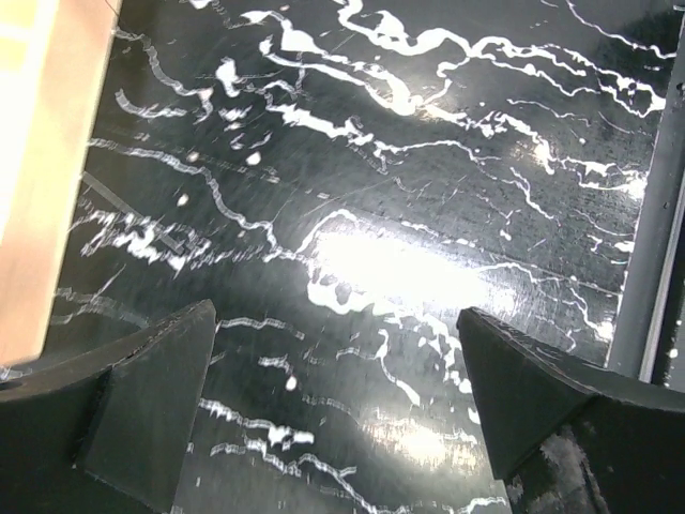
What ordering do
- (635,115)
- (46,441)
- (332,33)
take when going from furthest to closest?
1. (635,115)
2. (332,33)
3. (46,441)

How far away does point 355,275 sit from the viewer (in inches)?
10.11

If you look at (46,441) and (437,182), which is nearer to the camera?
(46,441)

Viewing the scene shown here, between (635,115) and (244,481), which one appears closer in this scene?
(244,481)

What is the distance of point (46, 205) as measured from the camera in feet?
0.71

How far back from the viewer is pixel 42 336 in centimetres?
23.3

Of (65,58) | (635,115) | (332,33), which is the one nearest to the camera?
(65,58)

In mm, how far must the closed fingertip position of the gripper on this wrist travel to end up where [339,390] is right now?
118

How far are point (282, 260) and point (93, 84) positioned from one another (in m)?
0.15

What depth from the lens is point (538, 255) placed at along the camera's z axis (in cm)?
27.2

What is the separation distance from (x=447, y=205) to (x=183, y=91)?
6.98 inches

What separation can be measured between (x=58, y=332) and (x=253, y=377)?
11.3 centimetres

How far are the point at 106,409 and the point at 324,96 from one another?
227 mm

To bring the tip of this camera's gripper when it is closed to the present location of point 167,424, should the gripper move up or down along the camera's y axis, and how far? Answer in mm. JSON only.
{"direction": "down", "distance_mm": 23}

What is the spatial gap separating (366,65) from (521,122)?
0.11 metres

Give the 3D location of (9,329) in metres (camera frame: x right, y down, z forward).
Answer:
(-0.166, 0.034, 0.204)

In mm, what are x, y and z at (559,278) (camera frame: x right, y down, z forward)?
(142, 12, 273)

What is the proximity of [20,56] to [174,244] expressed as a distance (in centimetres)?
11.2

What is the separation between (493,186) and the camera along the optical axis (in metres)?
0.27

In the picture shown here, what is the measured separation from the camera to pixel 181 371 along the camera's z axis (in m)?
0.12

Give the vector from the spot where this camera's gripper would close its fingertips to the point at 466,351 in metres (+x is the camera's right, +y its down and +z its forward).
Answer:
(0.044, 0.012, -0.006)

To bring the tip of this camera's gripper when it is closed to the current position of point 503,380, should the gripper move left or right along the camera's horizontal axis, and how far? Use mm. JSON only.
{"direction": "right", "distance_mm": 44}

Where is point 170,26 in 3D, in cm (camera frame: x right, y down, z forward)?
(-10.6, -14.3, 25.2)

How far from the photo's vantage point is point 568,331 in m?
0.27

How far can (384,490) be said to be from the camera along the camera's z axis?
25.1cm

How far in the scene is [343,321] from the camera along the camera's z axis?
25.4 centimetres
